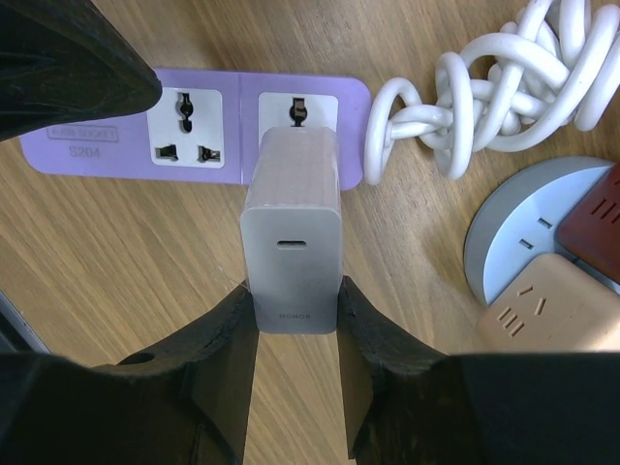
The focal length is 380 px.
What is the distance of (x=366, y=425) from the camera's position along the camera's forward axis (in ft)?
0.204

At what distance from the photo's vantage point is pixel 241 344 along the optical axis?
11.0 cm

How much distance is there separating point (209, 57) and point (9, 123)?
0.119 metres

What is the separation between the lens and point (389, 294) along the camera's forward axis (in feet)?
0.747

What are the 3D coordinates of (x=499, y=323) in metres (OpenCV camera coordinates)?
(0.084, 0.039, 0.171)

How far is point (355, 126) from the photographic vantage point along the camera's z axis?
16.0 centimetres

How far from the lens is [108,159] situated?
172 millimetres

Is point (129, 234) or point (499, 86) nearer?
point (499, 86)

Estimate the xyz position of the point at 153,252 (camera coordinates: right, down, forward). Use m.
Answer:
(-0.093, 0.010, 0.225)

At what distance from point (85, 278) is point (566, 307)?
0.827 feet

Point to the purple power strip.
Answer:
(127, 121)

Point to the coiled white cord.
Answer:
(484, 87)

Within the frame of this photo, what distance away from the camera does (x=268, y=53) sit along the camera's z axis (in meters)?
0.183

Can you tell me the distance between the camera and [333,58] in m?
0.183

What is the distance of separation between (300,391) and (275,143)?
18.5 centimetres

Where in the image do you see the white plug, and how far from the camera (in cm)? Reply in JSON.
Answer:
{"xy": [291, 232], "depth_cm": 10.8}

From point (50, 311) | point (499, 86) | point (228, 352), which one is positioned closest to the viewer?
point (228, 352)

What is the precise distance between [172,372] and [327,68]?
0.534 ft

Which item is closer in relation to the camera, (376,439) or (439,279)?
(376,439)

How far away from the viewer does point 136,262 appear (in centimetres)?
22.8
